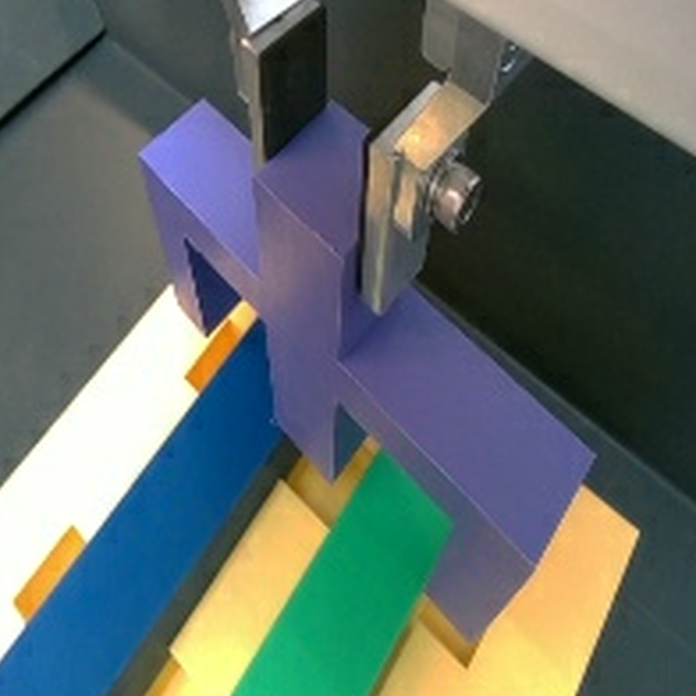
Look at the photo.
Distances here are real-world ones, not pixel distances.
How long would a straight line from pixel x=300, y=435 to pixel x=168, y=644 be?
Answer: 8.1cm
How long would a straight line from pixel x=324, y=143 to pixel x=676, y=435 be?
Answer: 23.4cm
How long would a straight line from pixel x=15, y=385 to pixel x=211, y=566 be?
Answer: 18.4cm
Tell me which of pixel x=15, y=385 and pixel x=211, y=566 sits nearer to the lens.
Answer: pixel x=211, y=566
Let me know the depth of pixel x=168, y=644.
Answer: 21.4cm
